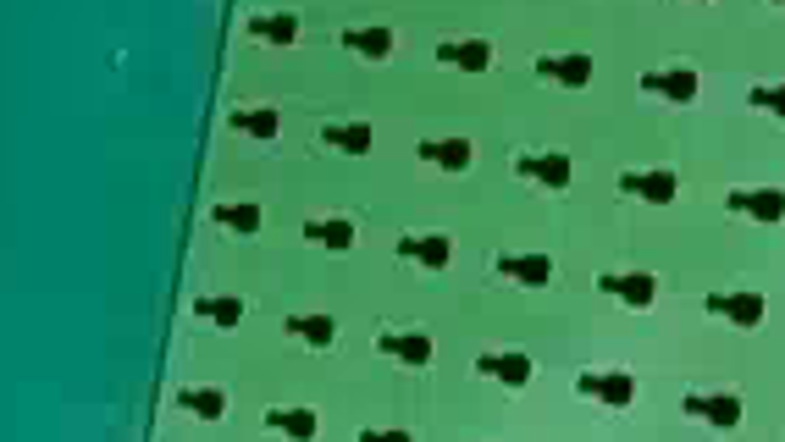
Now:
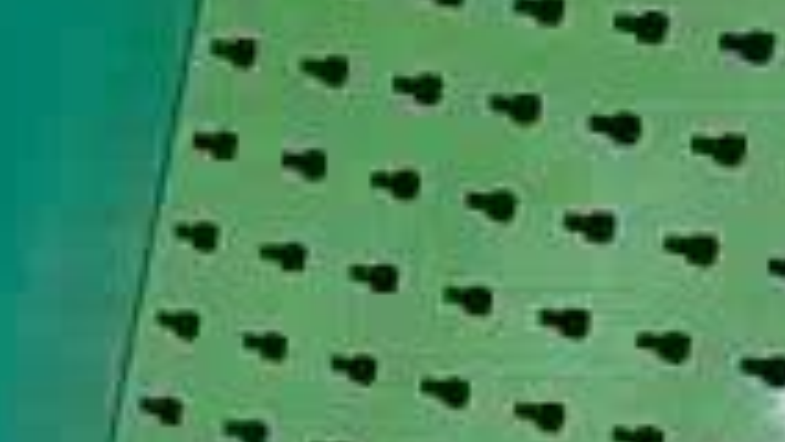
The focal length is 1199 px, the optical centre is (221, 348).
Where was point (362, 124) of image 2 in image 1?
[367, 288]
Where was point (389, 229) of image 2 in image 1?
[399, 395]
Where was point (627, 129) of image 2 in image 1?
[640, 290]
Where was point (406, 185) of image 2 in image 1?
[415, 349]
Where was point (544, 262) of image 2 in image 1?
[559, 425]
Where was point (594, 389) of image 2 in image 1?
out of view
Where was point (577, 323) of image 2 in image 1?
out of view
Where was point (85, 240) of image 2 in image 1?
[91, 420]
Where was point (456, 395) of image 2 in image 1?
out of view
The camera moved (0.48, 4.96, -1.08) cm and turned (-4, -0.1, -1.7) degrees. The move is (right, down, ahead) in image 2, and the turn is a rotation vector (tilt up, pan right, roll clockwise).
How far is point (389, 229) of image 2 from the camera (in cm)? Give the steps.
Match in image 1: (399, 395)
Lens distortion: small
Corrected for the turn = (399, 395) rotated by (4, 0.1, 1.7) degrees = (401, 317)
Disparity in y = 317 - 229 = 88 px
Pixels from centre = 317 - 348 = -31 px
Depth = (focal length * move down - pixels from centre * move ahead) / disparity = (1199 * 4.96 - (-31) * (-1.08)) / 88 = (5947.04 - 33.48) / 88 = 5913.56 / 88 = 67.2 cm
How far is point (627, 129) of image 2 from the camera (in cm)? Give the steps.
Match in image 1: (640, 290)
Lens distortion: small
Corrected for the turn = (640, 290) rotated by (4, 0.1, 1.7) degrees = (647, 218)
Disparity in y = 218 - 129 = 89 px
Pixels from centre = 218 - 348 = -130 px
Depth = (focal length * move down - pixels from centre * move ahead) / disparity = (1199 * 4.96 - (-130) * (-1.08)) / 89 = (5947.04 - 140.4) / 89 = 5806.64 / 89 = 65.2 cm
